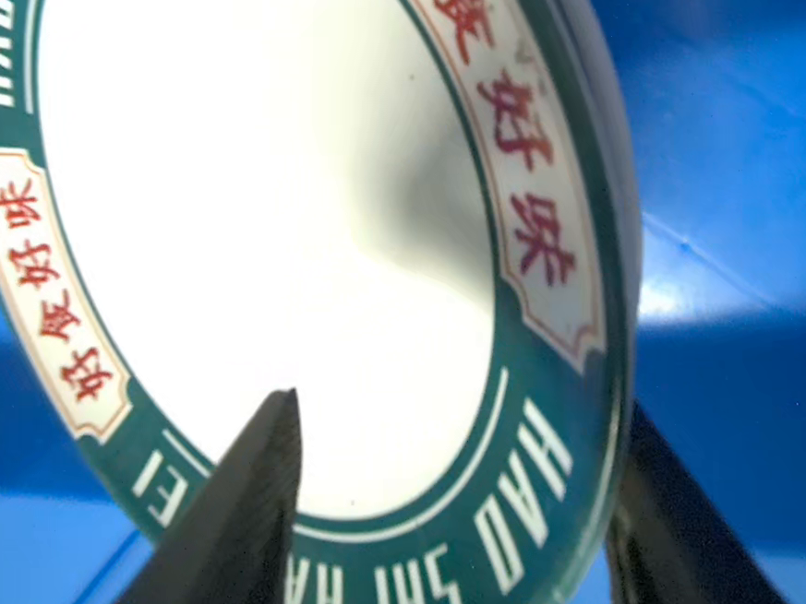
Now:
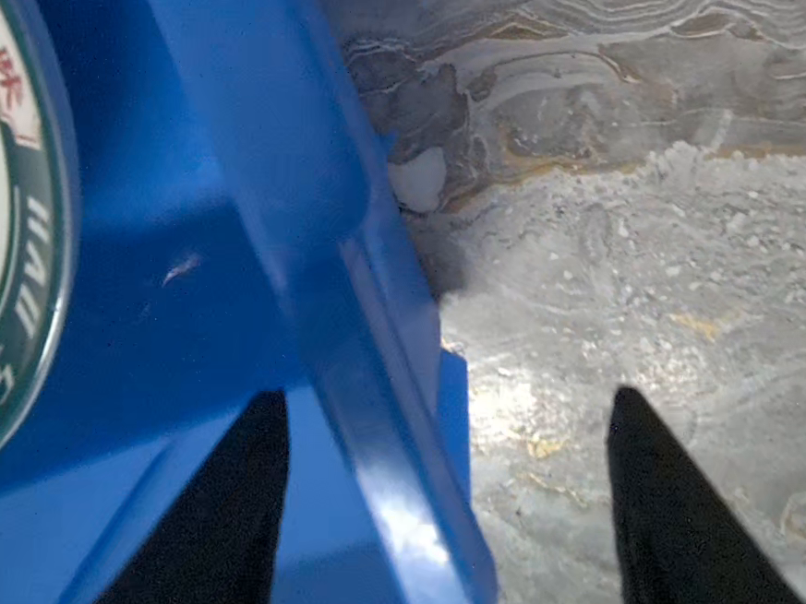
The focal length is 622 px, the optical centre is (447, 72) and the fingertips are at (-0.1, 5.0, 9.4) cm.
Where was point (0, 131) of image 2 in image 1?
[495, 290]
